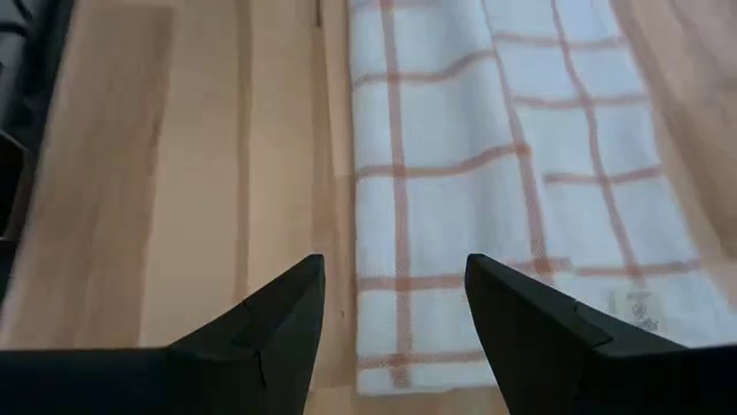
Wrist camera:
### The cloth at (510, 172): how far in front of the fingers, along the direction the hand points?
9.9 cm

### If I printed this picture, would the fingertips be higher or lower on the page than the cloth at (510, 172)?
lower

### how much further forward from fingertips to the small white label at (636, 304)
7.9 cm

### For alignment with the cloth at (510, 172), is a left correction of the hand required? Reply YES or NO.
NO

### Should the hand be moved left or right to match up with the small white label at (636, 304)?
right

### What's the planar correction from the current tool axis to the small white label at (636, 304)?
right: 13.9 cm and down: 6.7 cm

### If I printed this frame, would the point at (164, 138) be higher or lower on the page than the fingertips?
higher

